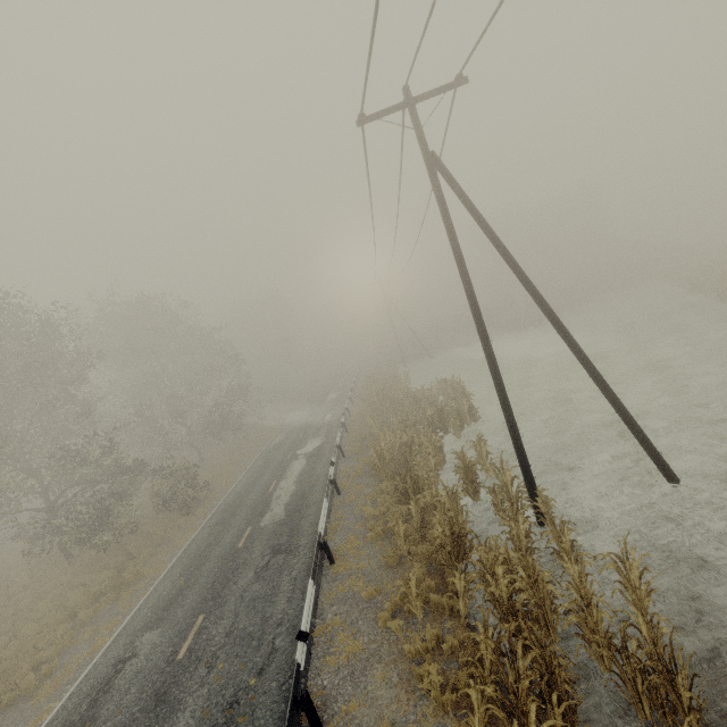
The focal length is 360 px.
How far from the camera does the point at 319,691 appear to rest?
7684 mm

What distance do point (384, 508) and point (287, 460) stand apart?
11903 mm

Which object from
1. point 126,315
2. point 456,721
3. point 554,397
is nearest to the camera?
point 456,721

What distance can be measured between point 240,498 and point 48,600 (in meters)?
9.05

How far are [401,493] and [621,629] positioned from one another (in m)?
8.41

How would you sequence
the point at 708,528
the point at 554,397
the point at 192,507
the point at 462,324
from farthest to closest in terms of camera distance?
the point at 462,324, the point at 192,507, the point at 554,397, the point at 708,528

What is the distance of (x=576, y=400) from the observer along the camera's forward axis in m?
18.8

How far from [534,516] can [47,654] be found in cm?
1709

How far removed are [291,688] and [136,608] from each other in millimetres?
9913

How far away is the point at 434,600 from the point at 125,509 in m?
17.7

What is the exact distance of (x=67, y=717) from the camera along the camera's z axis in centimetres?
937

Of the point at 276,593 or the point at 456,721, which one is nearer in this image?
the point at 456,721

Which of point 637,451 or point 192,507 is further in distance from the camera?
point 192,507

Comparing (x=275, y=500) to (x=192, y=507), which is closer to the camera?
(x=275, y=500)

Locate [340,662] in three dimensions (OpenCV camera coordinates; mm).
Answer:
(-529, 6800, 8258)

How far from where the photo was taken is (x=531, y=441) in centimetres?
1616

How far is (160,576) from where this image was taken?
15.2 m

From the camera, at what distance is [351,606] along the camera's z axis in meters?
9.84
